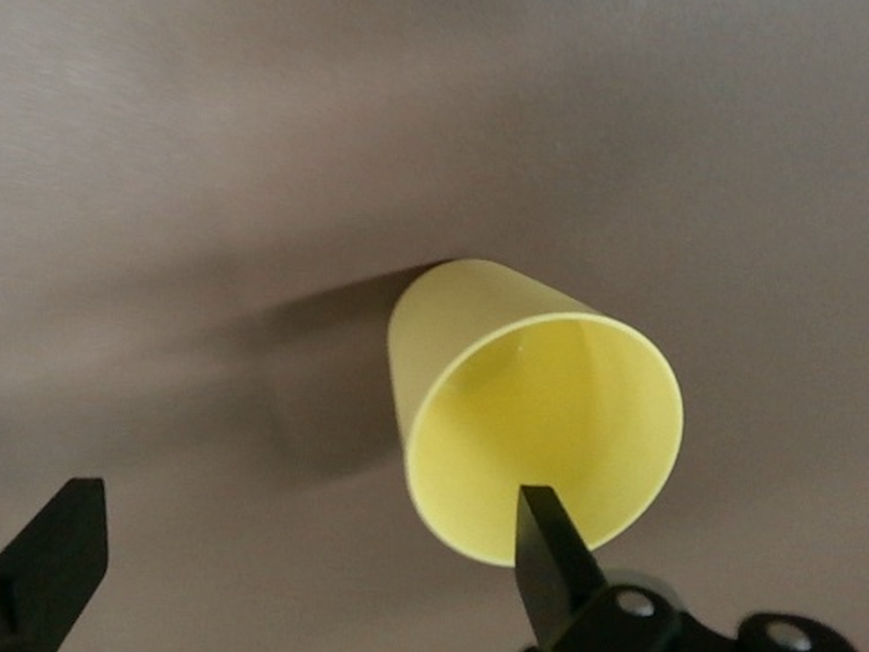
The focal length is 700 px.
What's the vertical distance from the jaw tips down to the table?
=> The tips are 94 mm up.
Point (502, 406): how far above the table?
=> It's 17 mm up.
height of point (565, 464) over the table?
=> Its height is 49 mm.
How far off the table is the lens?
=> It's 234 mm up.
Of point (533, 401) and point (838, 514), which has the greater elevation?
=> Point (533, 401) is higher.
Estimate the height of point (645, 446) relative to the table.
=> Its height is 69 mm.
